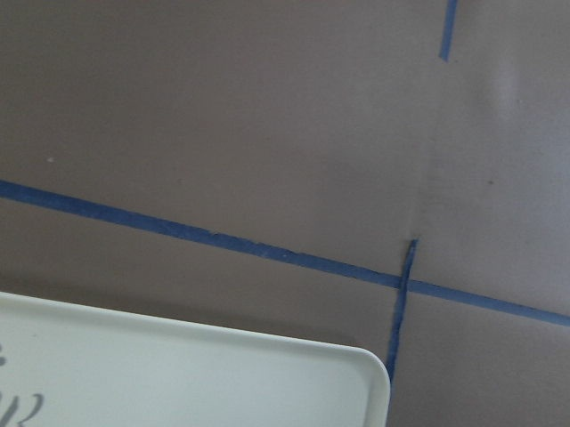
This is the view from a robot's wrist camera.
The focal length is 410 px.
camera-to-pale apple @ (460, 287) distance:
not in this picture
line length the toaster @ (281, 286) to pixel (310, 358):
toaster not visible
estimated depth of the plate @ (267, 374):
11.5 in
